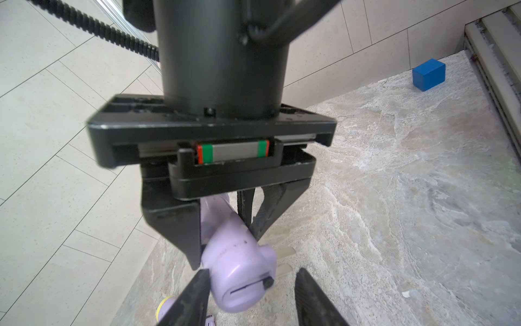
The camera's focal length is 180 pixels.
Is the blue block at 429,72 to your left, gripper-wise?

no

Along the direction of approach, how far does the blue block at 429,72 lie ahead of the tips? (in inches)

10.4

